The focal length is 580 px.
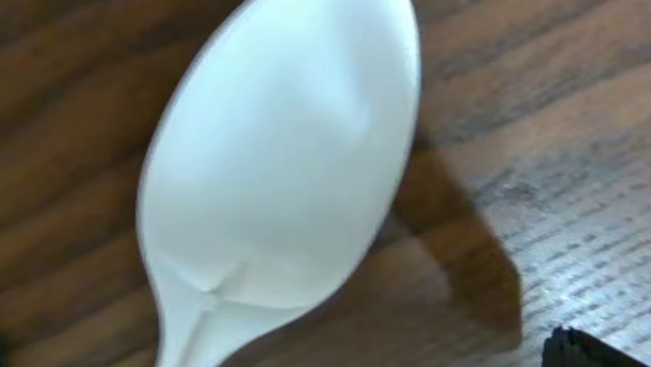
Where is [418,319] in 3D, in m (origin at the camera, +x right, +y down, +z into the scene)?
(0.016, 0.024, 0.105)

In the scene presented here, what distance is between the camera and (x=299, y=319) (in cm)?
10.1

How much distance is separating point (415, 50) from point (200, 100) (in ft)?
0.112

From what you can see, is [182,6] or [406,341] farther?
[406,341]

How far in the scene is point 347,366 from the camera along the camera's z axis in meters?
0.105

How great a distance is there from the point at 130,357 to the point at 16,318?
2.0 cm

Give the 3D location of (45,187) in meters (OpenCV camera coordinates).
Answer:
(-0.045, 0.001, 0.088)

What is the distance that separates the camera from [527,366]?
111mm

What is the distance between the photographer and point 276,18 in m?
0.085

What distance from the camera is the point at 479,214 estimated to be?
10.1cm

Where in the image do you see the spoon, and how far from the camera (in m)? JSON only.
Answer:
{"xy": [289, 138], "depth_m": 0.090}

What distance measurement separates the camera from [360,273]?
3.95 inches

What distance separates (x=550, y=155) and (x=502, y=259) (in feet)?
0.063

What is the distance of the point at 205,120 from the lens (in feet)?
0.284

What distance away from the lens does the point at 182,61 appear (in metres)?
0.086

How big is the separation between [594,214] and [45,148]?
0.092m
